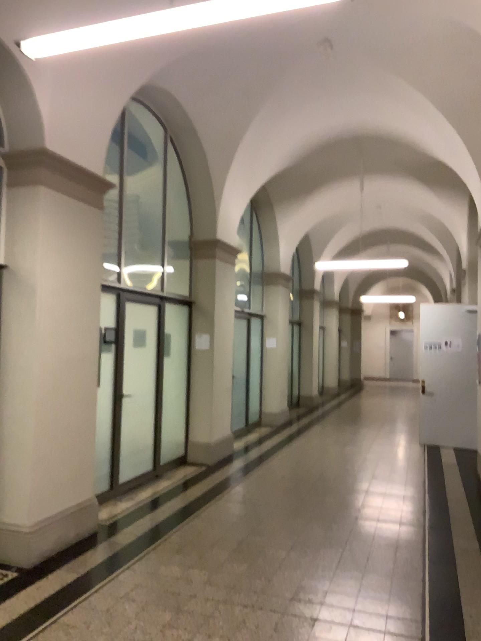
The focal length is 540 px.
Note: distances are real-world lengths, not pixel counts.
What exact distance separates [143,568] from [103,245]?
269 cm

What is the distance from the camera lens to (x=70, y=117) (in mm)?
4305

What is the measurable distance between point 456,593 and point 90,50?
4.74 meters

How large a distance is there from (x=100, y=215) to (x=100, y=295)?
0.72 m

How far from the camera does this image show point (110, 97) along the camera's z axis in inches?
182

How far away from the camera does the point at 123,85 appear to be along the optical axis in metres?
4.73

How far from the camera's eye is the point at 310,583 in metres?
3.62

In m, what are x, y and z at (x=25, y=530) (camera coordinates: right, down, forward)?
(-1.55, 1.57, 3.88)

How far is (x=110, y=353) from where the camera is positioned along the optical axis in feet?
16.0

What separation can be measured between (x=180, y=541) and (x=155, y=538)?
201 millimetres

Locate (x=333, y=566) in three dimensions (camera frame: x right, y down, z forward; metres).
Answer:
(0.68, 1.83, 3.90)

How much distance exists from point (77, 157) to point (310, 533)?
3673 millimetres

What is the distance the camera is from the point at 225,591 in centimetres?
349

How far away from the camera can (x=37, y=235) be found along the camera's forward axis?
13.4 ft

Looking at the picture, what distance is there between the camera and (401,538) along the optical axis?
14.2ft

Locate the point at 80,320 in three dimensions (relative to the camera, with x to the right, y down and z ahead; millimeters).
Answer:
(-1313, 58, 4430)

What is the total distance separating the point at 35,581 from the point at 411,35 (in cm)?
508

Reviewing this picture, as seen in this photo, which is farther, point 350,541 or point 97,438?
point 97,438

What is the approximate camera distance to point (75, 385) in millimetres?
4367
